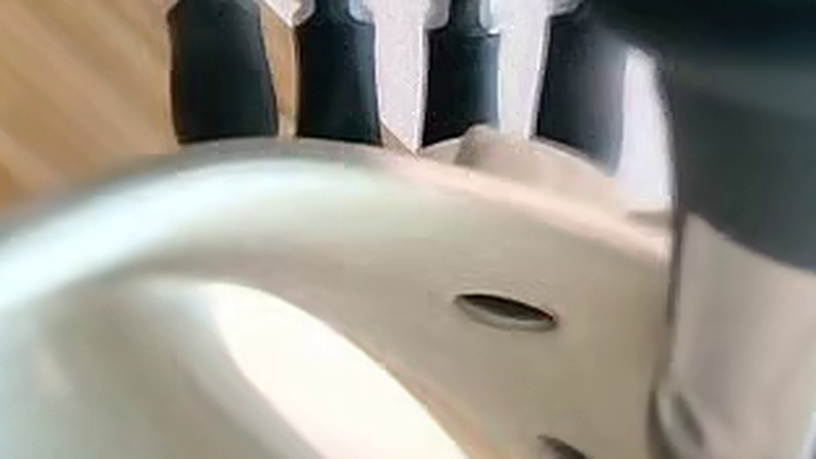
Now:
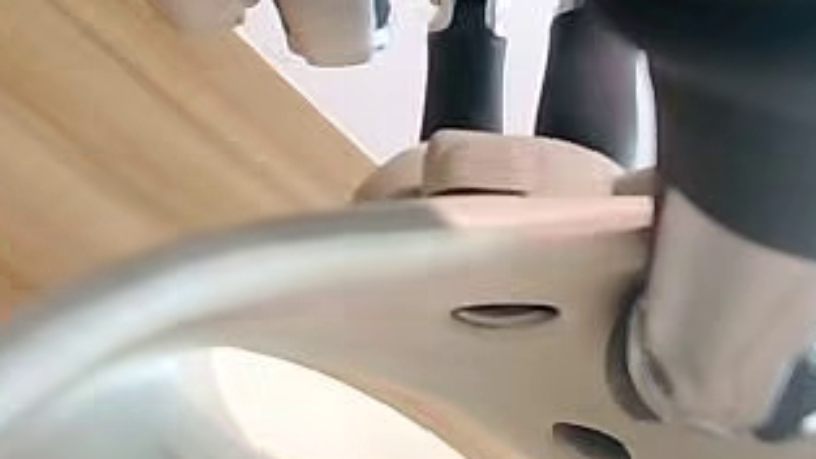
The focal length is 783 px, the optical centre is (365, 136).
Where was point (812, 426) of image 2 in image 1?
on the gripper
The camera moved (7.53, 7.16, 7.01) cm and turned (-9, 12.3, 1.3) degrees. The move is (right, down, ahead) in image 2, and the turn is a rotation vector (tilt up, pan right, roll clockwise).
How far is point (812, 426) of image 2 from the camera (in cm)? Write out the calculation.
Match in image 1: it moves with the camera, so can't triangulate
Depth by eye ≈ 7.5 cm
